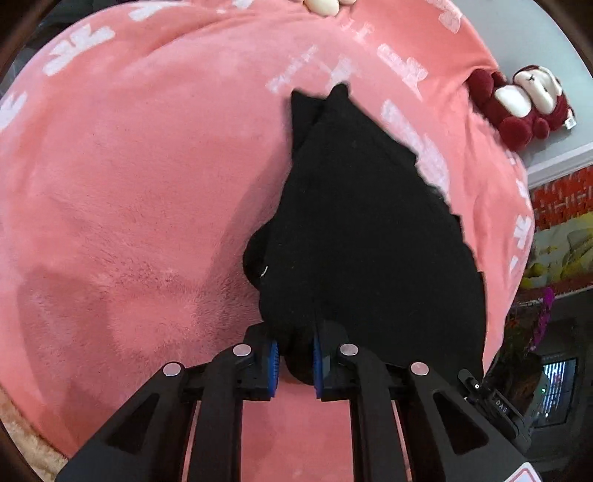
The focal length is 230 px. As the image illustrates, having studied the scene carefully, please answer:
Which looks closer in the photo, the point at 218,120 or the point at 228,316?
the point at 228,316

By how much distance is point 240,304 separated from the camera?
0.13 metres

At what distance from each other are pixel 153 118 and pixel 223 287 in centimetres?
13.5

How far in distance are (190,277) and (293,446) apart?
153mm

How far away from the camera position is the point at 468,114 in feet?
2.04

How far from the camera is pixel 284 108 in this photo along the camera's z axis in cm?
17.6

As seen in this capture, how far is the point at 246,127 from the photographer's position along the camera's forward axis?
0.15 metres

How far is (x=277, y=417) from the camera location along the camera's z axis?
0.428 feet

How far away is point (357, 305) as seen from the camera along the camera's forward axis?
159 millimetres

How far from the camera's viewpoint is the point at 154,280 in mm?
108

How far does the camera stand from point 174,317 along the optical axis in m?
0.11

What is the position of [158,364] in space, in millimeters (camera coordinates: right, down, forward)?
(-77, 64, 99)

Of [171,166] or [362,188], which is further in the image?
[362,188]

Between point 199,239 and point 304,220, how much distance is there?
65 mm

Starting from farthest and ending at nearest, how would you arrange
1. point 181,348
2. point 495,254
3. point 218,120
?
point 495,254 > point 218,120 > point 181,348

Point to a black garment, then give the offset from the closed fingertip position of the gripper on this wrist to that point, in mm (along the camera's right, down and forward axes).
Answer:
[370, 229], offset (59, -50, 48)

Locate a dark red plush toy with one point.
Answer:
(522,107)

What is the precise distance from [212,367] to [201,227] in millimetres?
83

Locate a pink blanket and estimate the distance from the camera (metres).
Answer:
(129, 177), 0.113 metres

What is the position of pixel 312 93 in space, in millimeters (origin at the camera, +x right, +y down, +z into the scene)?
(15, -160, 197)
